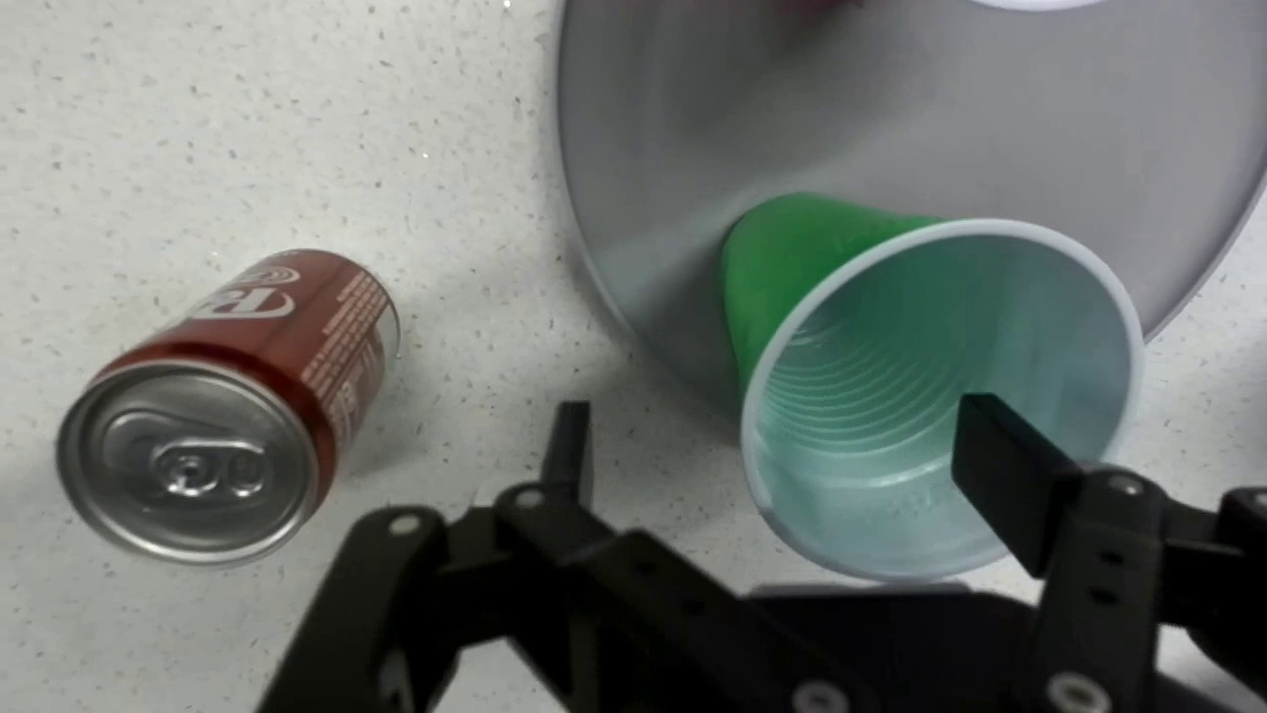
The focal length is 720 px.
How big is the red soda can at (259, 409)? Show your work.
Actual span ≈ 10.5 cm
Edge pixels: (90, 524), (397, 316)
Span in the image = √((397 − 90)² + (524 − 316)²) = 371 px
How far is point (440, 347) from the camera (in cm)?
26.8
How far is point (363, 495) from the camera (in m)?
0.285
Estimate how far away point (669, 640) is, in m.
0.078
